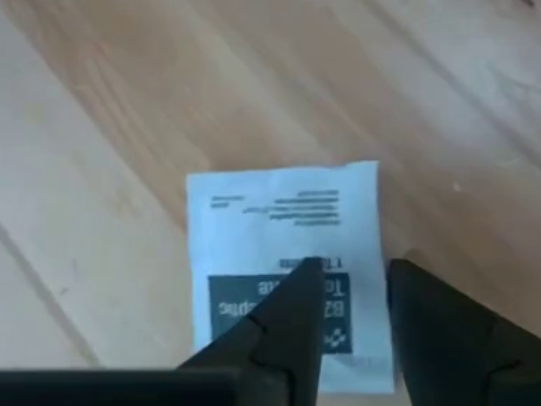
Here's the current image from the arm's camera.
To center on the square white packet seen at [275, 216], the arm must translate left.
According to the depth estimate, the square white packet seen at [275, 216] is 11.3 centimeters from the camera.
